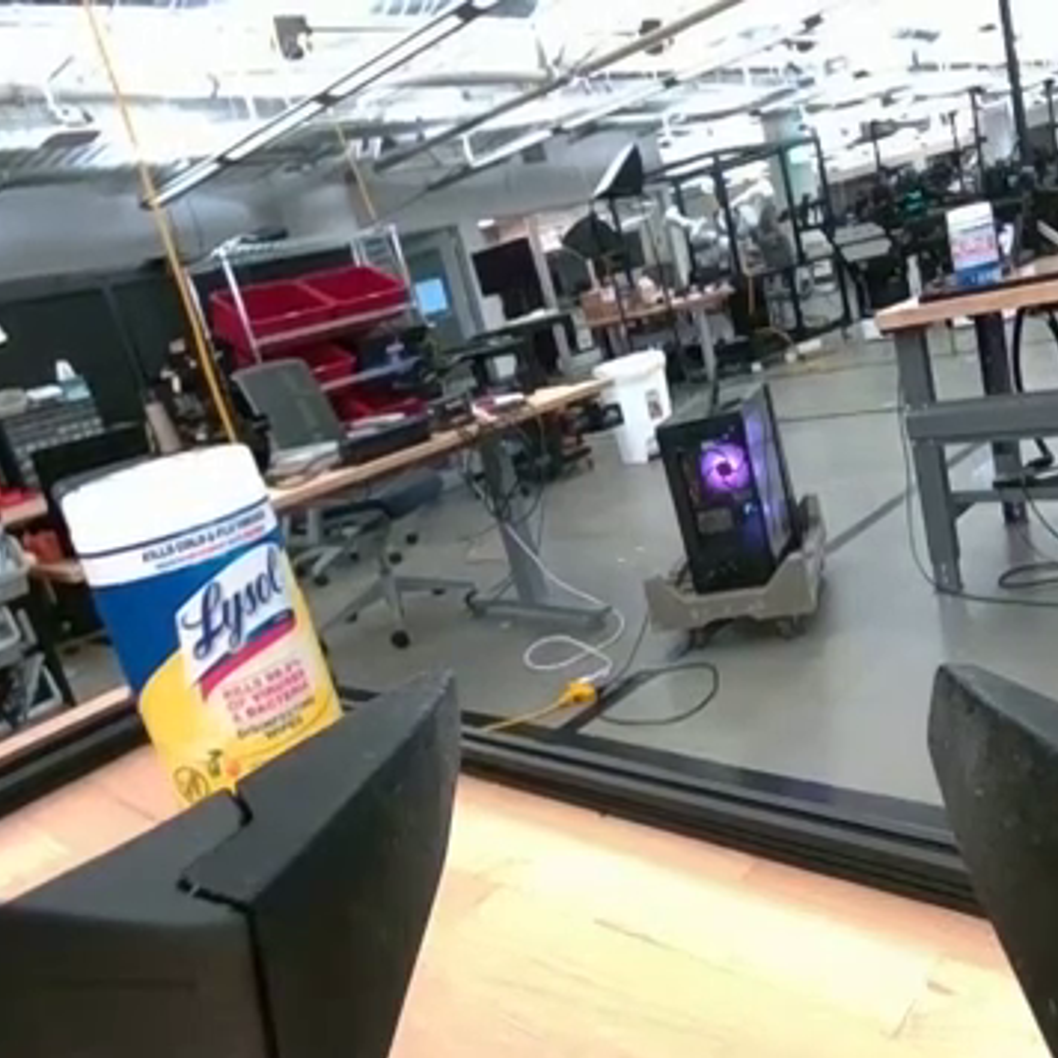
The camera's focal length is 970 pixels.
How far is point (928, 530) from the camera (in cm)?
262.2
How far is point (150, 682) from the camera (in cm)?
52.1
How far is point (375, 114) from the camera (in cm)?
468.1
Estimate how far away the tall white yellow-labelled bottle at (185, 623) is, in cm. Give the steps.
True span ≈ 9.8 cm
Edge pixels: (116, 650), (294, 583)
Span in pixels = √((294 − 116)² + (650 − 583)²) = 190 px
Depth = focal length × true span / span in pixels = 970 × 9.8 / 190 = 50.0 cm
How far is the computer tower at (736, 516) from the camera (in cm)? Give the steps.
True span ≈ 47.7 cm
Edge pixels: (712, 409), (752, 583)
Span in pixels = √((752 − 712)² + (583 − 409)²) = 179 px
Depth = focal length × true span / span in pixels = 970 × 47.7 / 179 = 258.5 cm
